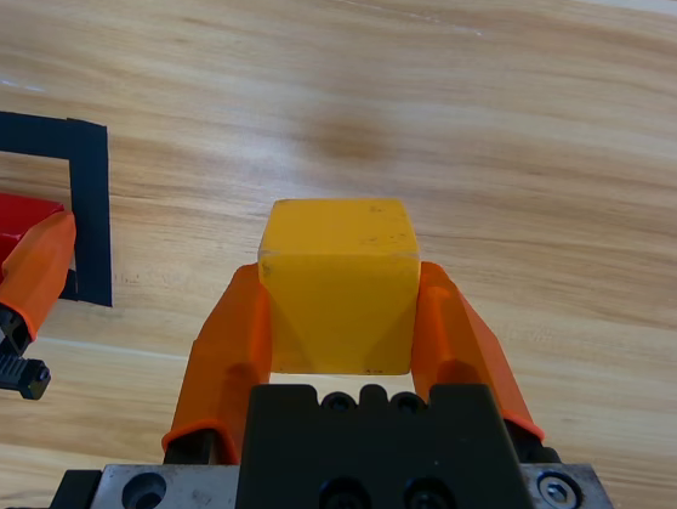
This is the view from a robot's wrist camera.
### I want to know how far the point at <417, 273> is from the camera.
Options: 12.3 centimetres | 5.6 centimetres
12.3 centimetres

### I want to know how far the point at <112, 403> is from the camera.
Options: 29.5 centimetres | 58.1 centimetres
29.5 centimetres

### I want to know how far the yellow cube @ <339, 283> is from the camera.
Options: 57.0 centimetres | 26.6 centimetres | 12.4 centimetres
12.4 centimetres

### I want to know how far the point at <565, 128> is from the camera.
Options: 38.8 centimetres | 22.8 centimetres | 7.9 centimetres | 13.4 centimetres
22.8 centimetres

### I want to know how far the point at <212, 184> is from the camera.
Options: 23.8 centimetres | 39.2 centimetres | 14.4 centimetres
23.8 centimetres

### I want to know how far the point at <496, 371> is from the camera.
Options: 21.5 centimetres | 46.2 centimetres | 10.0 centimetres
10.0 centimetres

